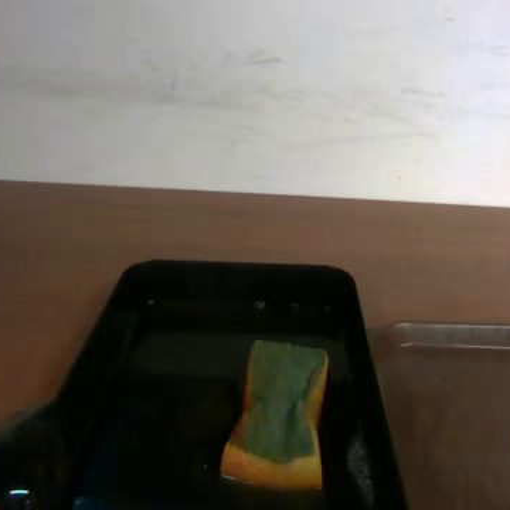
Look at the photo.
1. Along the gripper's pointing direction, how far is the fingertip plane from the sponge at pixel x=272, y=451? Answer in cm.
10.8 centimetres.
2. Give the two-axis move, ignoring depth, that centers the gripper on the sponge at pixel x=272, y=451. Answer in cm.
1.5 centimetres to the left, then 13.4 centimetres down.
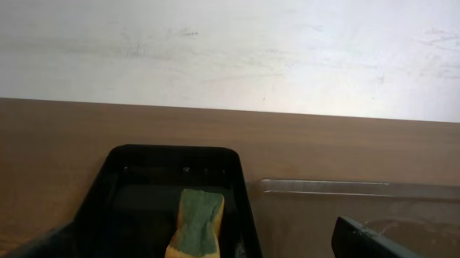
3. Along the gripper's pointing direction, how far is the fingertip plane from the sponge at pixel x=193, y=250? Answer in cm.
10.8 centimetres.
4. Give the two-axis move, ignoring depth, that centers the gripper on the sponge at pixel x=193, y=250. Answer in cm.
1.5 centimetres to the left, then 13.5 centimetres down.
